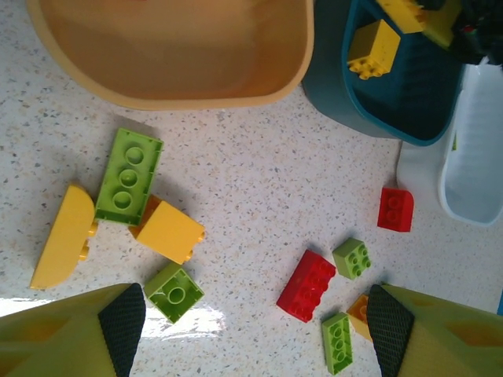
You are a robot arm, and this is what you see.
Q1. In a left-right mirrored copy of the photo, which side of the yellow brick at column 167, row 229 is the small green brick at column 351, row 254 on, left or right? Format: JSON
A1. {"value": "left"}

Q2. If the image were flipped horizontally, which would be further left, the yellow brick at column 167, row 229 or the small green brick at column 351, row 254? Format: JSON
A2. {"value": "the small green brick"}

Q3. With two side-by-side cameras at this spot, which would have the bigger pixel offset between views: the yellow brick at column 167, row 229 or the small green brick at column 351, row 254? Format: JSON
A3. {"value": "the yellow brick"}

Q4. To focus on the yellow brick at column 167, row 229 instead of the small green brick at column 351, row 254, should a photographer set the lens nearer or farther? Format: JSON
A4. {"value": "nearer"}

